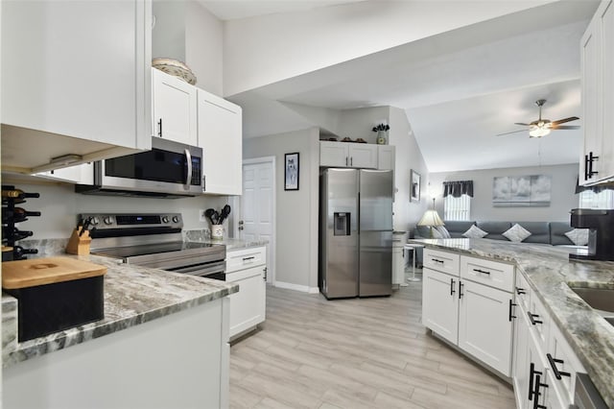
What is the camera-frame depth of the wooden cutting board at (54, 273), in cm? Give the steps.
Opposite edges: (1, 279), (106, 267)
Physical size across the line of sight: about 24.2 cm
Size in pixels = sqrt((106 - 1)^2 + (279 - 267)^2) = 106 px
Focal length: about 300 px
Depth = focal length * physical size / size in pixels = 300 * 24.2 / 106 = 68.5 cm
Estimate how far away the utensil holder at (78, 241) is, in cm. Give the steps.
Opposite edges: (78, 230), (78, 255)
Physical size across the line of sight: about 15.9 cm
Size in pixels = 255 - 230 = 25 px
Depth = focal length * physical size / size in pixels = 300 * 15.9 / 25 = 190.8 cm
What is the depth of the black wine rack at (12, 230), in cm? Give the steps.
Opposite edges: (13, 185), (13, 260)
Physical size across the line of sight: about 30.0 cm
Size in pixels = 260 - 185 = 75 px
Depth = focal length * physical size / size in pixels = 300 * 30.0 / 75 = 120.0 cm
